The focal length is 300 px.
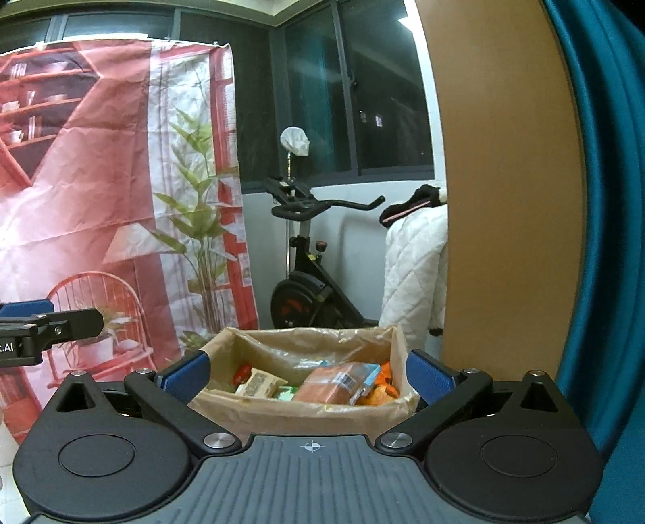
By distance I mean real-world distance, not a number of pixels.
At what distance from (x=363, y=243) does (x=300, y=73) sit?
124.7 centimetres

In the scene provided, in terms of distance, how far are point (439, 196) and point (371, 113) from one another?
2.792ft

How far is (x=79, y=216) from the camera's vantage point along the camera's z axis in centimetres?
76.8

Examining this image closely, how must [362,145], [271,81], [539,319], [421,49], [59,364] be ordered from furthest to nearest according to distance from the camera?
1. [271,81]
2. [362,145]
3. [421,49]
4. [59,364]
5. [539,319]

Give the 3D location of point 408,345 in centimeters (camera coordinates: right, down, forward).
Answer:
(29.8, 19.0, 89.2)

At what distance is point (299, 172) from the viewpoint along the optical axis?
1.839 m

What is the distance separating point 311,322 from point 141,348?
793 millimetres

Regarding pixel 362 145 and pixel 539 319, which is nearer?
pixel 539 319

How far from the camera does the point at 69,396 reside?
0.063m

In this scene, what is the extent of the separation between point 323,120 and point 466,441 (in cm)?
191.2

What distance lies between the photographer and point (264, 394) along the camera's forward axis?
0.413 meters

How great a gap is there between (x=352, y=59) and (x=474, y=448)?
1862mm

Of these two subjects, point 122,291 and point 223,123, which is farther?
point 223,123

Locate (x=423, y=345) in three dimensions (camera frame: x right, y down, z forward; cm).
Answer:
(35.6, 19.7, 90.9)

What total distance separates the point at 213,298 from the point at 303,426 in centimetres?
99.4

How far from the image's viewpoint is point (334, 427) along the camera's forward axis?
300 millimetres

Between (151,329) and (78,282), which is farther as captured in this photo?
(151,329)

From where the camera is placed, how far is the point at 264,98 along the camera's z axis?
1692 millimetres

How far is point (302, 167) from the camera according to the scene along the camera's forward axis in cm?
182.0

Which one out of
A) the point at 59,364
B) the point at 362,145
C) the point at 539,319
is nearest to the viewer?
the point at 539,319

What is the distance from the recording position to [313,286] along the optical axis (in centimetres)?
141.1

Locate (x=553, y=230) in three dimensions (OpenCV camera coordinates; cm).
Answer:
(46.6, -10.4, 44.0)

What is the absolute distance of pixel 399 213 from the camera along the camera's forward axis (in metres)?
0.973
